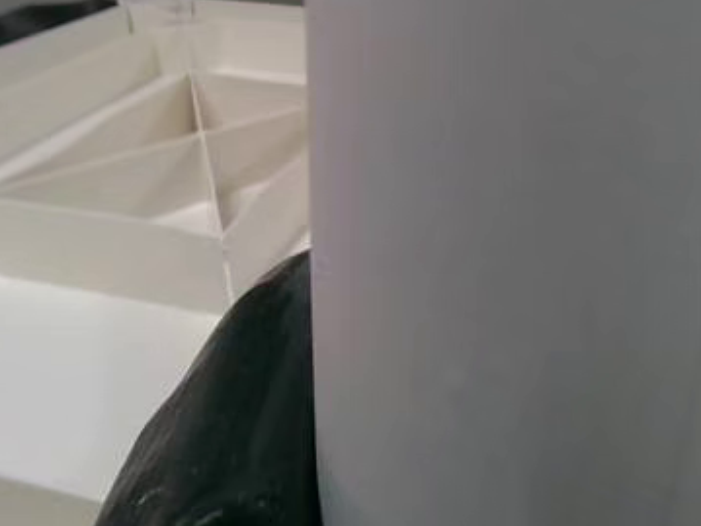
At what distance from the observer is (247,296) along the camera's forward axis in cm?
7.7

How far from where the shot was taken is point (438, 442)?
0.181 ft

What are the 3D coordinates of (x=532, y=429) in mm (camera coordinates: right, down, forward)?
(12, 11, 53)

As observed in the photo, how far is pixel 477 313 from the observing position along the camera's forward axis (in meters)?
0.052

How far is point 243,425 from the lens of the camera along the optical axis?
63mm

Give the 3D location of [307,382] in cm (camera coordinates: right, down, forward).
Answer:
(-0.3, 0.9, 6.6)

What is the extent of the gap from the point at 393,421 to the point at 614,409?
0.049 feet

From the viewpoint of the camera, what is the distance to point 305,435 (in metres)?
0.062

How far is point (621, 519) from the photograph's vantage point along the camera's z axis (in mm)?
55

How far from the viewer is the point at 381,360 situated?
0.055 m

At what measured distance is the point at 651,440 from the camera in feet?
0.174

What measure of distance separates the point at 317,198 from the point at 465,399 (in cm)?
1.8

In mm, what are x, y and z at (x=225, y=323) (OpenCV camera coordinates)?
(-11, 5, 75)

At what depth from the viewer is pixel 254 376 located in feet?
0.217

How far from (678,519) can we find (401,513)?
0.019m
